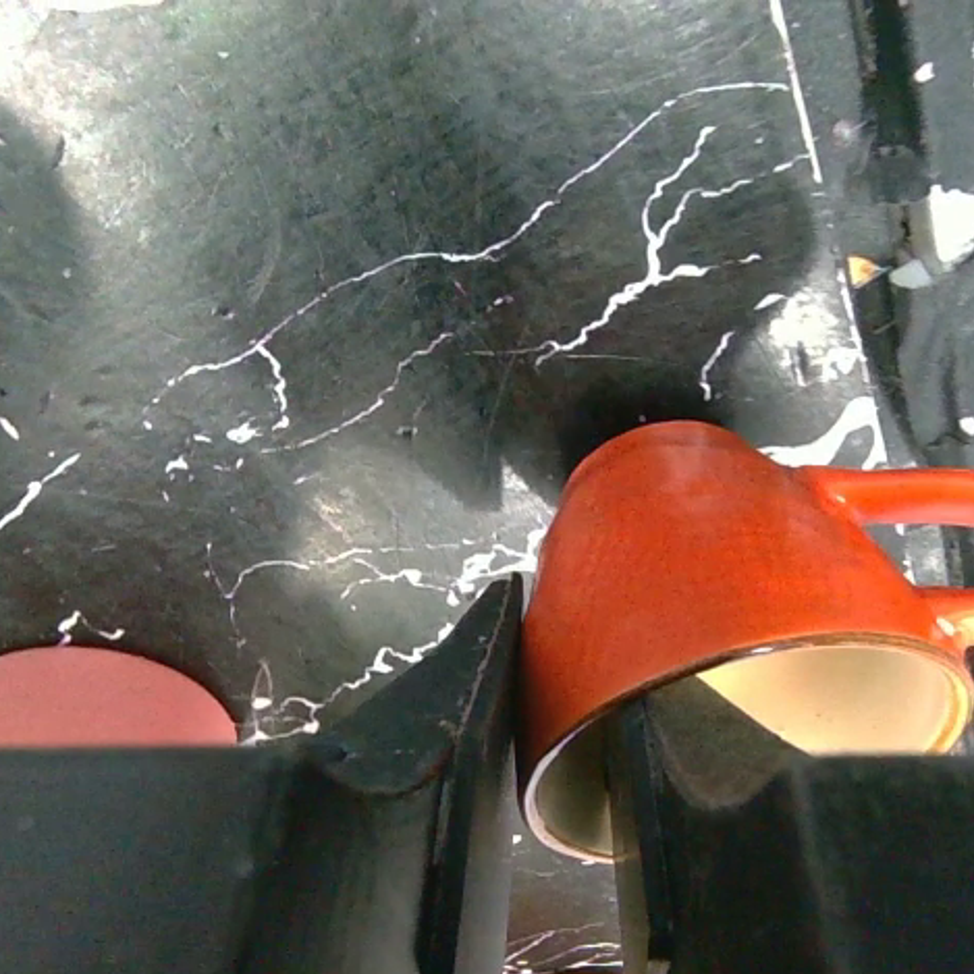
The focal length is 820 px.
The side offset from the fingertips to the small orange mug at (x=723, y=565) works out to 21 millimeters right.
